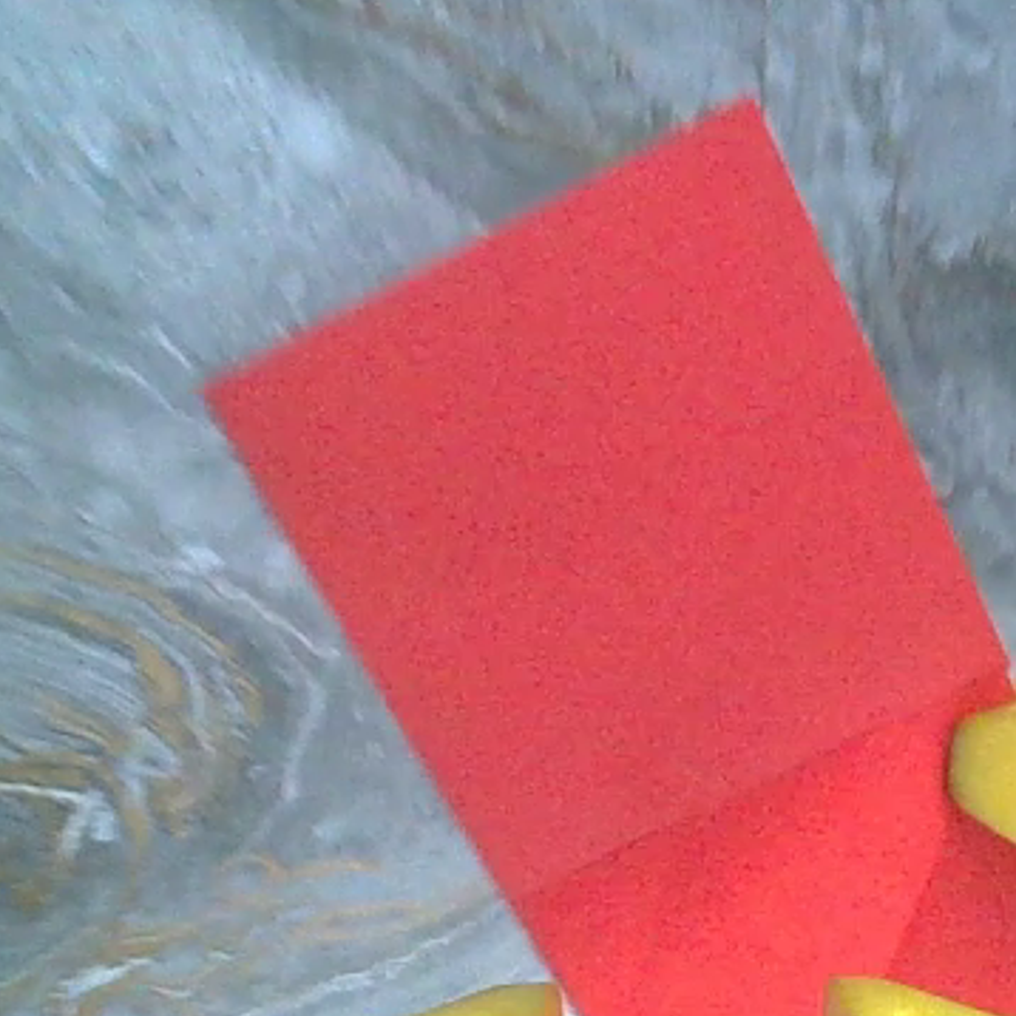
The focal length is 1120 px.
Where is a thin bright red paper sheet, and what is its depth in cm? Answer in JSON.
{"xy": [591, 478], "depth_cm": 18.3}
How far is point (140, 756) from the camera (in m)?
0.168
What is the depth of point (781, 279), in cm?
18.2
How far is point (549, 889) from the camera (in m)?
0.197
